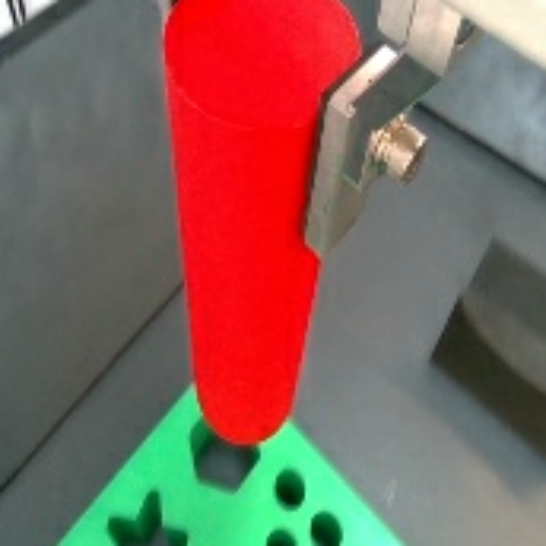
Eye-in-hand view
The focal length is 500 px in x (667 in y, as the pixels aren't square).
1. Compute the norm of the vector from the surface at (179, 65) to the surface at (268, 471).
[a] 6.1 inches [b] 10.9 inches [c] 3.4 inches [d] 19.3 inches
b
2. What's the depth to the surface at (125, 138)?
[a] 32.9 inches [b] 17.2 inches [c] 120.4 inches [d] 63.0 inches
b
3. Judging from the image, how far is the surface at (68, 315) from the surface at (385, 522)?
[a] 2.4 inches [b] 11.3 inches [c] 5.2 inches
b
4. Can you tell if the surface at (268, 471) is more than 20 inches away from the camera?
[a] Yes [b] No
b
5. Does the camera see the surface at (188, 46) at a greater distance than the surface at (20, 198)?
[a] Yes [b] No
b
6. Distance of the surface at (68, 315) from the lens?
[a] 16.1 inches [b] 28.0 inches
a
